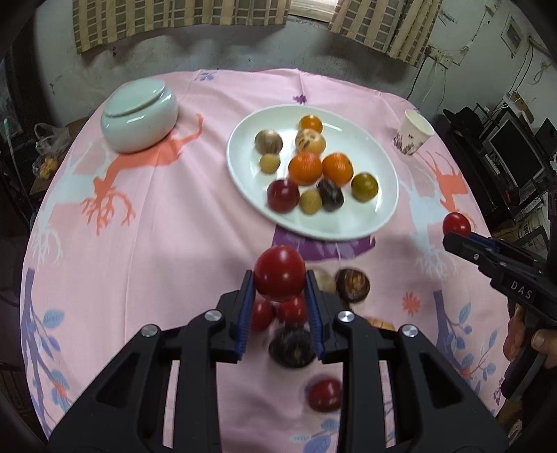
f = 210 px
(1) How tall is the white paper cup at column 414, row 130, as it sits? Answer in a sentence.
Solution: It stands 78 mm high.
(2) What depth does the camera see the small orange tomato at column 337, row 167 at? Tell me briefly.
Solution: 266 mm from the camera.
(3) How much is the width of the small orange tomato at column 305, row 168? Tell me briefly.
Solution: About 44 mm across.
